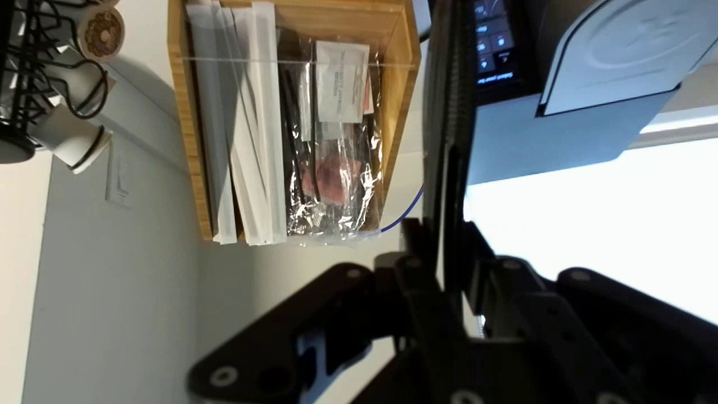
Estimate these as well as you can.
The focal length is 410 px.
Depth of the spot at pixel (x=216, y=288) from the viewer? 98.1 centimetres
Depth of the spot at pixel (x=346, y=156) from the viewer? 38.0 centimetres
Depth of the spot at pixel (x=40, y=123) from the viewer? 33.5 centimetres
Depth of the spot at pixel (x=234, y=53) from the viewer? 29.9 centimetres
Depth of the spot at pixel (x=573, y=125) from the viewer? 41.7 centimetres
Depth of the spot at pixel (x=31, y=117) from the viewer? 32.9 centimetres
